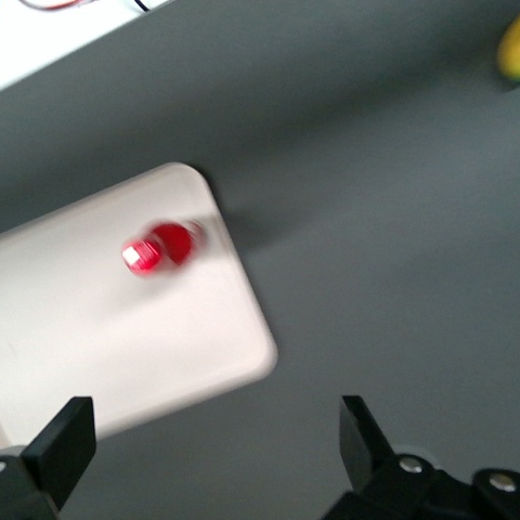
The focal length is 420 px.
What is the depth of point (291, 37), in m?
0.456
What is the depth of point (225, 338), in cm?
49.3
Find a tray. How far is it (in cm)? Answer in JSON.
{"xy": [81, 325], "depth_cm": 50.0}
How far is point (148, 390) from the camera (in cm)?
50.4
